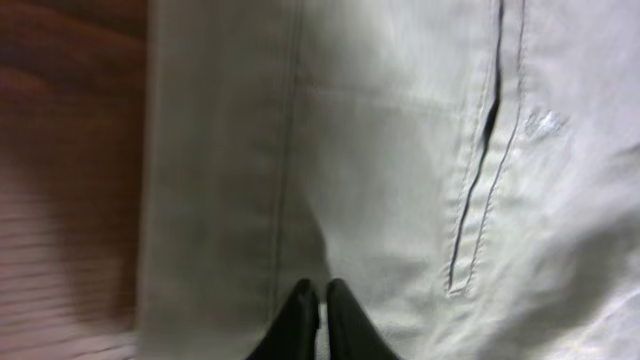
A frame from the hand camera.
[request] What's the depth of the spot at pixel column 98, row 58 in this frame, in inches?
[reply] 3.5
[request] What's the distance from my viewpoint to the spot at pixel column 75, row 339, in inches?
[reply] 3.9
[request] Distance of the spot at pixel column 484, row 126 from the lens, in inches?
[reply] 5.5
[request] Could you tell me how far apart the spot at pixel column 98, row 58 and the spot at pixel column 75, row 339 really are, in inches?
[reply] 3.3
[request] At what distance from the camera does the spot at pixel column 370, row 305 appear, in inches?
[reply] 5.3
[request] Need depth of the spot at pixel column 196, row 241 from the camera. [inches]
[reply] 4.2
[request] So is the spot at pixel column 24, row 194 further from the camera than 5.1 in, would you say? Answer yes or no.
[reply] no
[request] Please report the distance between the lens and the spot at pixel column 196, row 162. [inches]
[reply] 4.0
